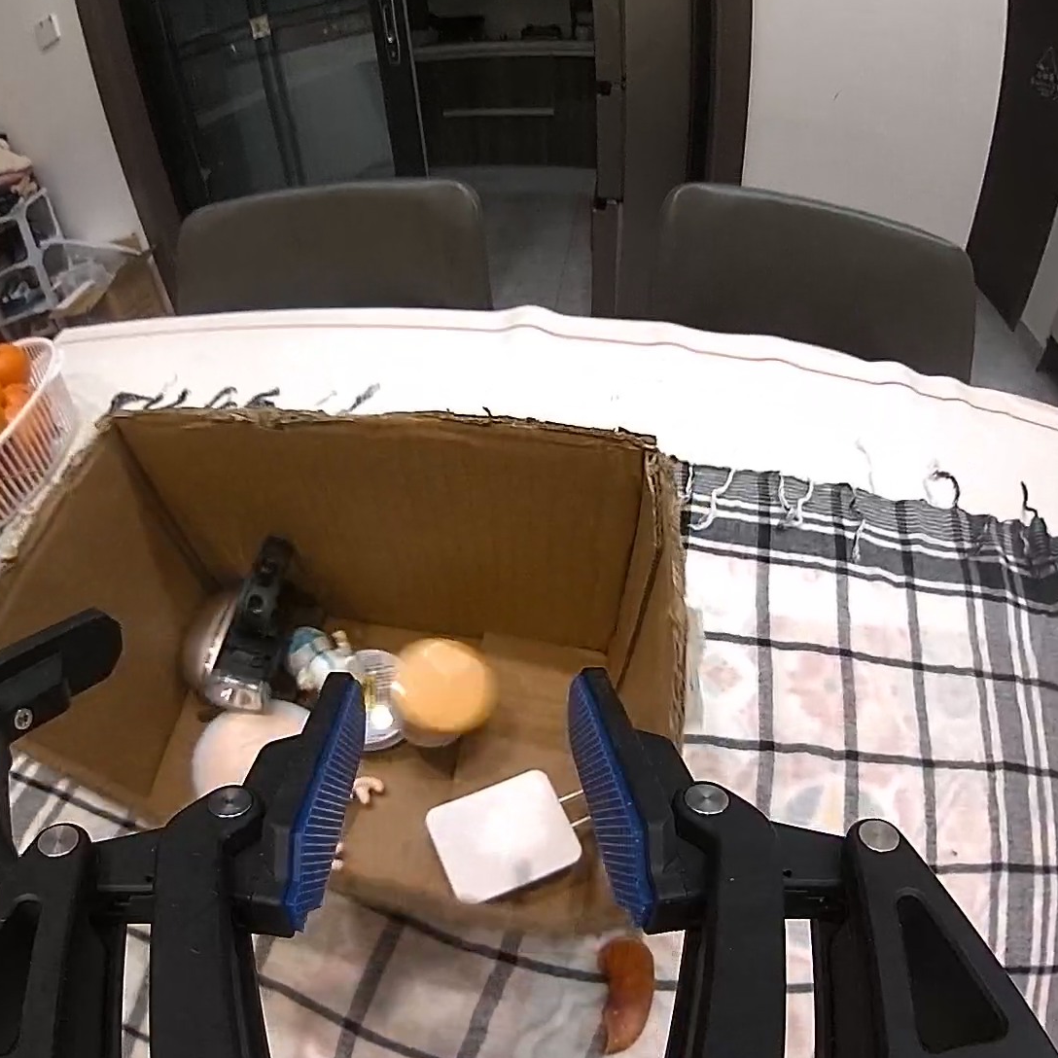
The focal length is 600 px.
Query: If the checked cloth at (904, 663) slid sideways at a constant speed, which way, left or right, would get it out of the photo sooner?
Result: right
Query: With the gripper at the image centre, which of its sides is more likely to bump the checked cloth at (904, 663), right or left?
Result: right
